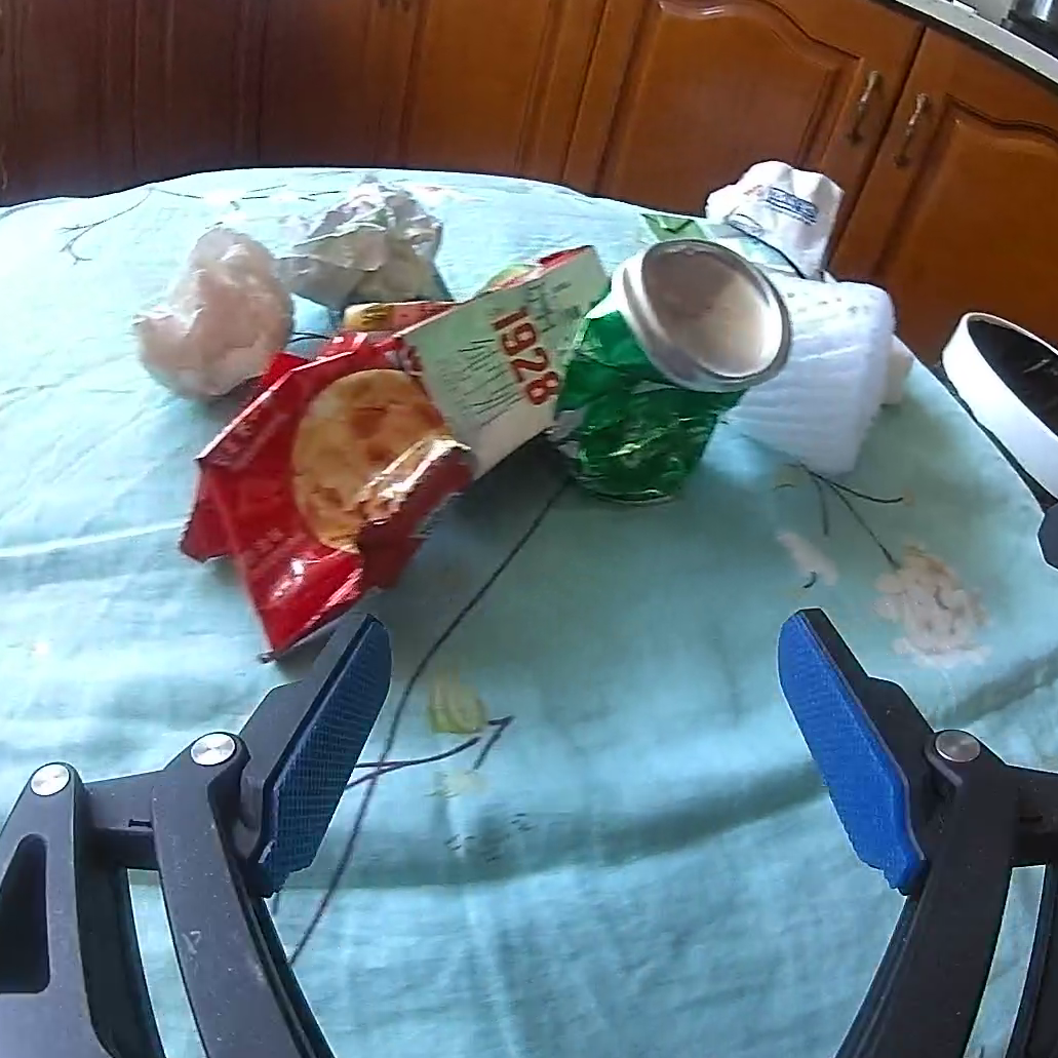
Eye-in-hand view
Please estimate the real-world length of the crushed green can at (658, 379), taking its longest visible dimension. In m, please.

roughly 0.095 meters

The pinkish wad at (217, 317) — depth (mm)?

roughly 213 millimeters

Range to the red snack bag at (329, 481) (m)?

roughly 0.173 meters

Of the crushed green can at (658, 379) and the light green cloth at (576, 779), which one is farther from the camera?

the crushed green can

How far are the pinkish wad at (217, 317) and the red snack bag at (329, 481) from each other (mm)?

roughly 102 millimeters

